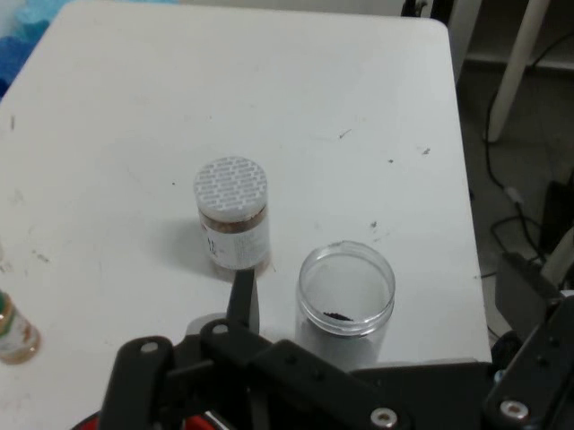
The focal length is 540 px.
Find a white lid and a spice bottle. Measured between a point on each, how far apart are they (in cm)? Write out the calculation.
White lid: pixel (230, 185), depth ≈ 46.5 cm
Spice bottle: pixel (19, 335), depth ≈ 47.1 cm
Gap in the image plane ≈ 22.2 cm
Depth gap = 47.1 - 46.5 = 0.6 cm
Straight-line distance = √(gap in the image plane² + depth gap²) = √(22.2² + 0.6²) = 22.2 cm
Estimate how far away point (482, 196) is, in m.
1.31
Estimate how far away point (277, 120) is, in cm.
68.9
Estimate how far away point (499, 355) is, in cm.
89.8
